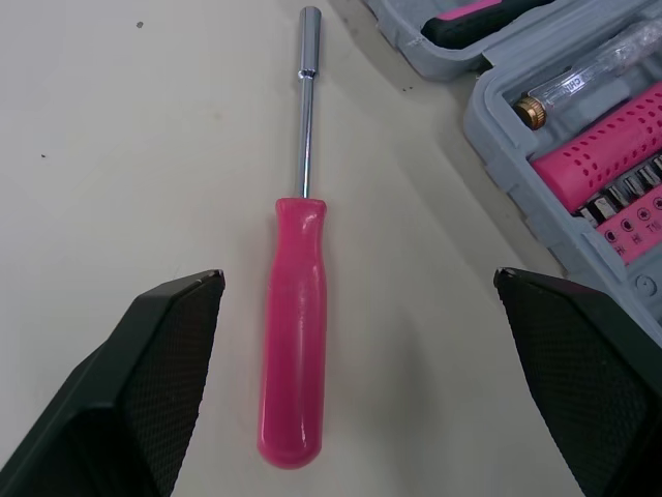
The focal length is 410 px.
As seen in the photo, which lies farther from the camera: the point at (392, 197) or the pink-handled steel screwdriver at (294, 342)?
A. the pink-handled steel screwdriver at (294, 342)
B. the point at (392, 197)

B

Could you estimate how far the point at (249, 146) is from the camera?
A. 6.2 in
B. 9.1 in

A

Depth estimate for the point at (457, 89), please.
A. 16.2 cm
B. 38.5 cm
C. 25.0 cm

A

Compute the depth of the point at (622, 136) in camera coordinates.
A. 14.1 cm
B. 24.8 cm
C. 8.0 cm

A

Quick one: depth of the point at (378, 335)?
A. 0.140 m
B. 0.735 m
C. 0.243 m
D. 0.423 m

A

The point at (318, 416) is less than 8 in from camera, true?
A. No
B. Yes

B

